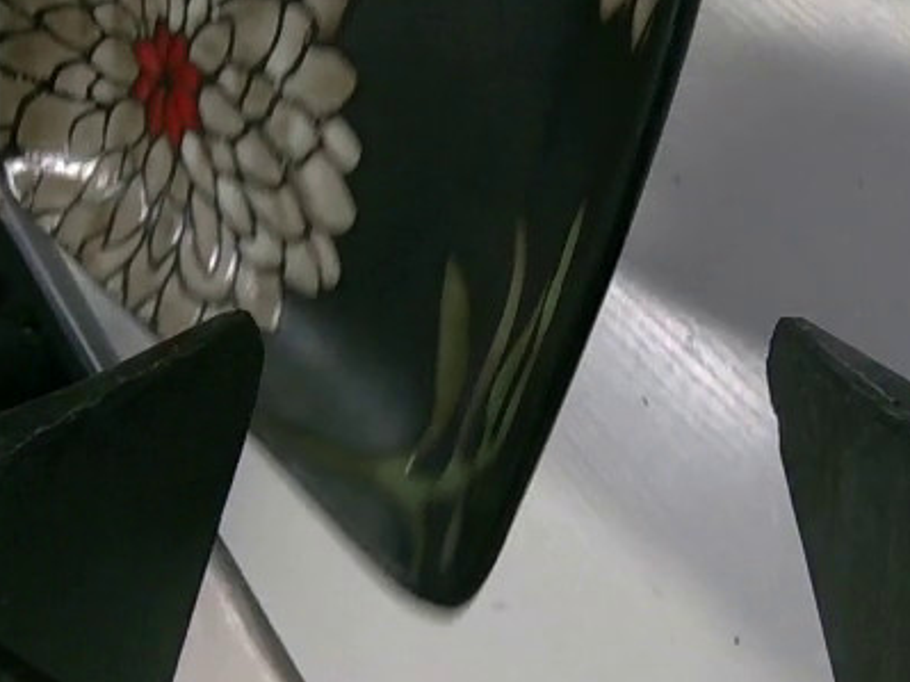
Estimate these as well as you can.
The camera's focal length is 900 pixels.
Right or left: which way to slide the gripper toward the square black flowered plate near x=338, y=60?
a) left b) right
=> a
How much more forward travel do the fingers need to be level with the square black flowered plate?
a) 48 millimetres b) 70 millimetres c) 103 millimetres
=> a
